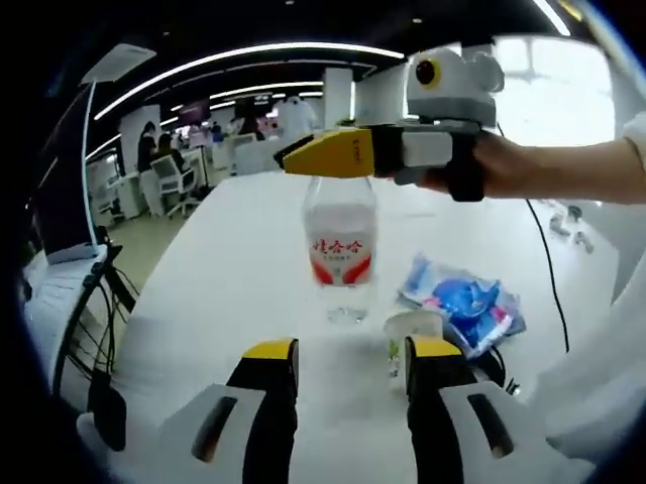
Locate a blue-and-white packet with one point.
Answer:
(466, 305)

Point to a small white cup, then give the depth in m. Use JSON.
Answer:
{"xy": [412, 328], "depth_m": 0.197}

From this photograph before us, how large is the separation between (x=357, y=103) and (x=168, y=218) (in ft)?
18.614

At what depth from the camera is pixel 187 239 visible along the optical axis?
44.4cm

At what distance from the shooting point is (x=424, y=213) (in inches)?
23.25

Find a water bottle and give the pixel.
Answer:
(340, 252)

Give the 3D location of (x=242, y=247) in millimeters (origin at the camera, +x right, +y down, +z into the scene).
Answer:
(-215, -2, 421)

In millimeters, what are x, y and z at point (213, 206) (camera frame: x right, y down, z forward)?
(-440, -143, 617)

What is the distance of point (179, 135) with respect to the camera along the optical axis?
2487 millimetres

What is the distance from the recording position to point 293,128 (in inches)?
89.83

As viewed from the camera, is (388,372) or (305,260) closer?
(388,372)

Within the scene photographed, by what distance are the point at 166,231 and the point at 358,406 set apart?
2988 mm

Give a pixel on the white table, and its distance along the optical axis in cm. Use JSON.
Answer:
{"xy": [232, 282], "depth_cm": 33.2}

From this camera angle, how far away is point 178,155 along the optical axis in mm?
1962

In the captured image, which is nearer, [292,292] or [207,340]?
[207,340]

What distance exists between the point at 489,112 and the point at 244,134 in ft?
9.300

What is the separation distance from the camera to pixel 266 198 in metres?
0.661

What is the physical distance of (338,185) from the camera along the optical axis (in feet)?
0.437

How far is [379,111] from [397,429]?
5706 mm

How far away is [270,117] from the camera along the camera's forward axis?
2617 millimetres

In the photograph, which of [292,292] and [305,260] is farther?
[305,260]
